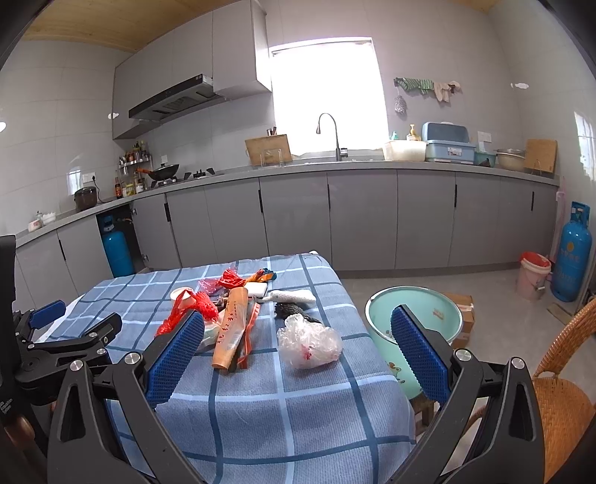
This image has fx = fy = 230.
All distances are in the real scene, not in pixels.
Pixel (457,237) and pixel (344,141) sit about 115.6cm from each other.
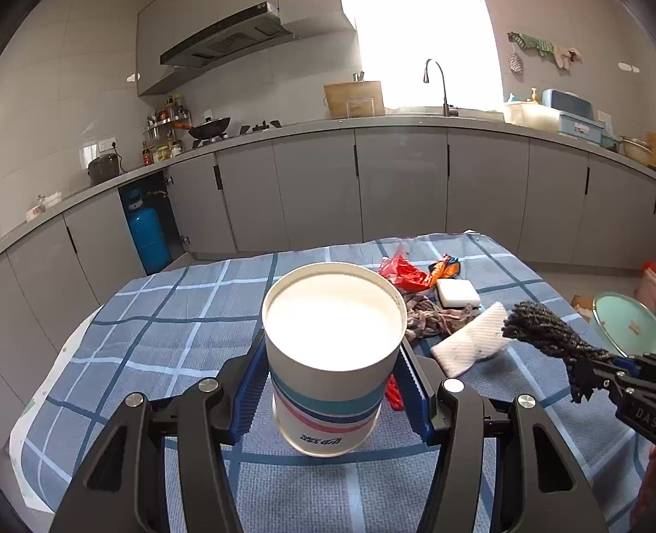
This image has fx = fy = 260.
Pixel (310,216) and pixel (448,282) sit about 111.6cm from each other.
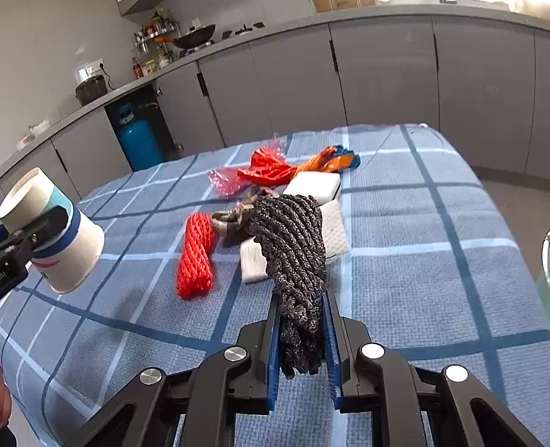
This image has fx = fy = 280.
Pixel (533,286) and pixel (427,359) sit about 12.2cm from each other.
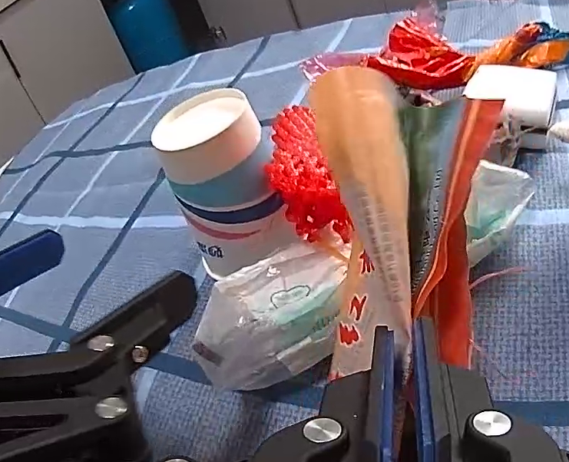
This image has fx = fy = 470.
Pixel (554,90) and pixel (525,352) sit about 16.4cm from each other.
